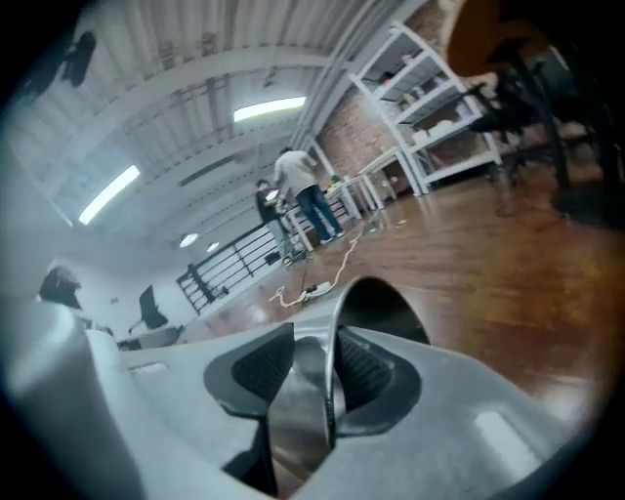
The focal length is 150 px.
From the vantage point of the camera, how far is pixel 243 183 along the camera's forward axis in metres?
4.239

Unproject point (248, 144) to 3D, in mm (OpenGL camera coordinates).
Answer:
(-1449, 2343, -2696)

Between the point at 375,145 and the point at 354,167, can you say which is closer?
the point at 375,145

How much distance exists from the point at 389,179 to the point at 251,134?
123.44 inches

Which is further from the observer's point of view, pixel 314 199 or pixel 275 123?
pixel 275 123

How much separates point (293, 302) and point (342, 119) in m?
3.533

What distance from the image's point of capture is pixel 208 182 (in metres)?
2.869

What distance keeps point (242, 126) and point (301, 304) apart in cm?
358.2

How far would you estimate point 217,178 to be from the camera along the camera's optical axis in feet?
9.711

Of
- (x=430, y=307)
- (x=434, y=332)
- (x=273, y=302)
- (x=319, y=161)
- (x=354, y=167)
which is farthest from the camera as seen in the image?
(x=319, y=161)

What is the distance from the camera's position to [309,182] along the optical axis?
2058mm

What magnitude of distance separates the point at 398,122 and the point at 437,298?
214.8 cm

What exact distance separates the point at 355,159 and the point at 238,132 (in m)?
2.630

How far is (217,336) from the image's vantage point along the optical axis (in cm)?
112.6

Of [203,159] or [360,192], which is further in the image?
[360,192]

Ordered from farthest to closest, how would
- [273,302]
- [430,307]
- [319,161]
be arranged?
[319,161], [273,302], [430,307]

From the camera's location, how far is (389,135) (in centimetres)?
199.7

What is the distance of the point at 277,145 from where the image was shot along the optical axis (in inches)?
143.39

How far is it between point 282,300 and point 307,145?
168.59 inches

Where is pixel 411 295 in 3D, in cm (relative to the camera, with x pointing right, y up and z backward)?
(33.8, -15.9, -44.3)

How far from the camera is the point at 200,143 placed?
2078 millimetres

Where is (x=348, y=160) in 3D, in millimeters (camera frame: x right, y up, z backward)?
(787, 2049, -3043)

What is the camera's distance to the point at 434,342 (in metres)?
0.260
